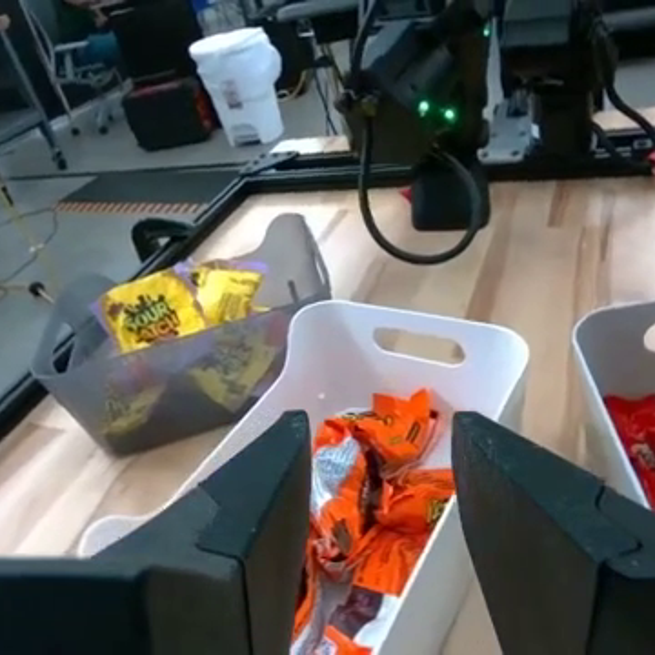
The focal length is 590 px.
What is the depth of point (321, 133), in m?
3.470
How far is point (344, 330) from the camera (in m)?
0.350
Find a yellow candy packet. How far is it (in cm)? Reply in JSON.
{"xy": [148, 310], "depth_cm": 41.5}
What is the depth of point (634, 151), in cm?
55.8
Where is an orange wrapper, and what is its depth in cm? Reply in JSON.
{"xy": [419, 493], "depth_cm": 28.0}
